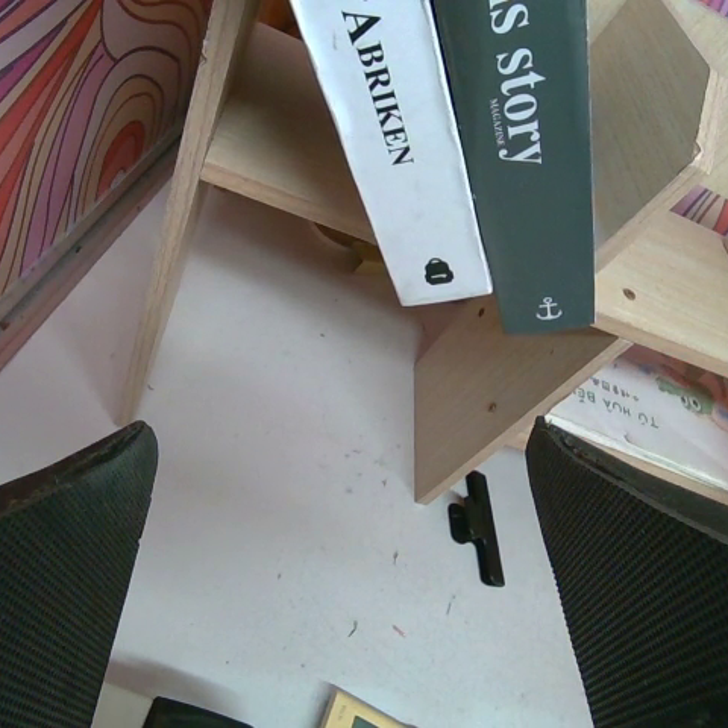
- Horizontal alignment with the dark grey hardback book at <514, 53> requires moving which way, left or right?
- Right
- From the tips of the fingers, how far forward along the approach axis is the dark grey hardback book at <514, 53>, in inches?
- 3.7 inches
